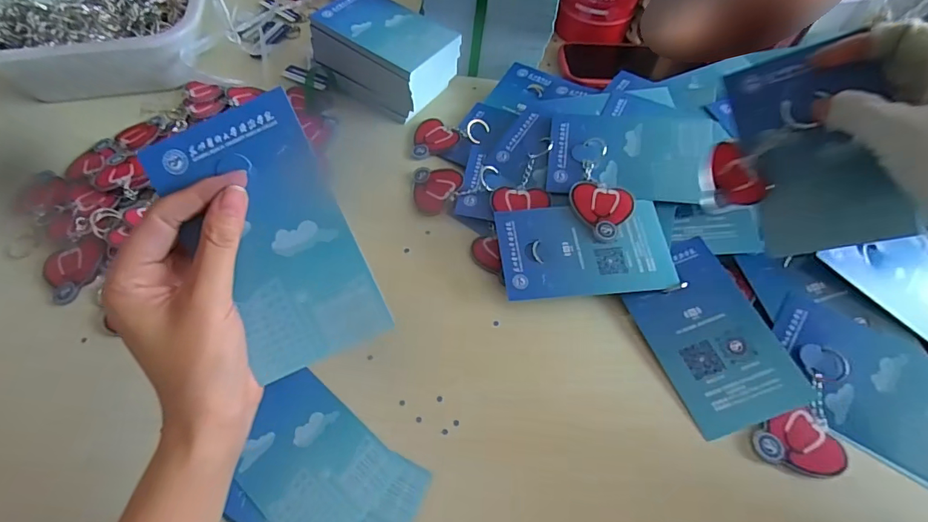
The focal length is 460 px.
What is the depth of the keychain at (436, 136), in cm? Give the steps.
Edges: (412, 139), (460, 139)
Real size ~ 4.9 cm
Apparent size = 460 - 412 = 48 px
Depth = focal length * real size / apparent size = 460 * 4.9 / 48 = 47.0 cm
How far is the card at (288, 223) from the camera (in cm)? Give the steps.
Edges: (208, 118), (323, 358)
Real size ~ 13.7 cm
Apparent size = sqrt((323 - 208)**2 + (358 - 118)**2) = 266 px
Depth = focal length * real size / apparent size = 460 * 13.7 / 266 = 23.7 cm
